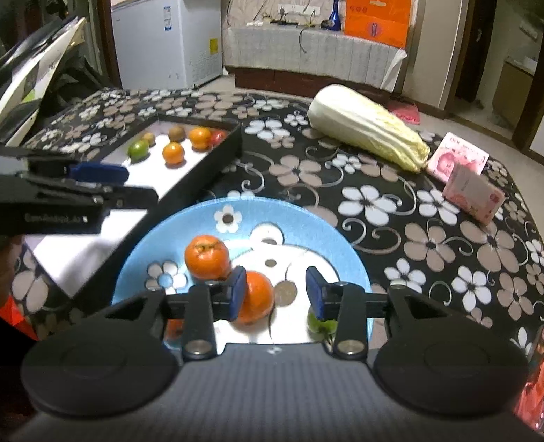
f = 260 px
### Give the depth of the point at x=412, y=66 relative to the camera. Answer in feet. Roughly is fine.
5ft

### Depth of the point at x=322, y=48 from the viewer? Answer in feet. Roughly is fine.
5ft

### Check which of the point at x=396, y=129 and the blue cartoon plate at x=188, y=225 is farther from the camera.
the point at x=396, y=129

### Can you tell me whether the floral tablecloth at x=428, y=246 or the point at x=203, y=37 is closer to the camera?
the floral tablecloth at x=428, y=246

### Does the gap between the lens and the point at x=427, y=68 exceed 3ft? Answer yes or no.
yes

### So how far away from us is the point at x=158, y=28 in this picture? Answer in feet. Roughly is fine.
5ft

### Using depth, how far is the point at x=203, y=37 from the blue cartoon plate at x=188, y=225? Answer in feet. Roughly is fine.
7ft

